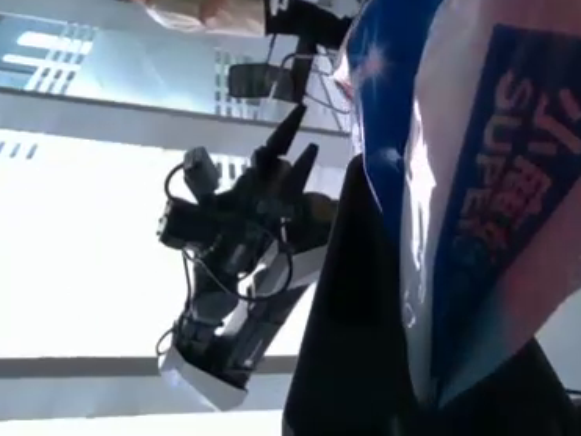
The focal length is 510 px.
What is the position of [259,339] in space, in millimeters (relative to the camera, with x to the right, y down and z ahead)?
(-41, 168, 731)

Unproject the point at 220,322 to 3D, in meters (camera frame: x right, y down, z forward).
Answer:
(-0.094, 0.142, 0.723)

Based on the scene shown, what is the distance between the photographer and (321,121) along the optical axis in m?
3.565

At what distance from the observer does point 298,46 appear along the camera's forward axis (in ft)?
10.737

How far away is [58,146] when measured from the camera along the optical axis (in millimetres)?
2836

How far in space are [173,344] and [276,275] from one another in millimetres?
196

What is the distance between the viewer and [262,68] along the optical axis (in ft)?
11.040

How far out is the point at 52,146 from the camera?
9.272 ft

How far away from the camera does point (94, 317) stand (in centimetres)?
215.5

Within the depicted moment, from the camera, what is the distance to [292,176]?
2.035ft

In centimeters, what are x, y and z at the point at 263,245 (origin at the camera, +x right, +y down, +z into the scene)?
(-3.1, 3.3, 64.0)

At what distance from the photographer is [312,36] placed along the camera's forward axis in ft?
10.464

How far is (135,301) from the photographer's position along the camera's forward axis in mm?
2240
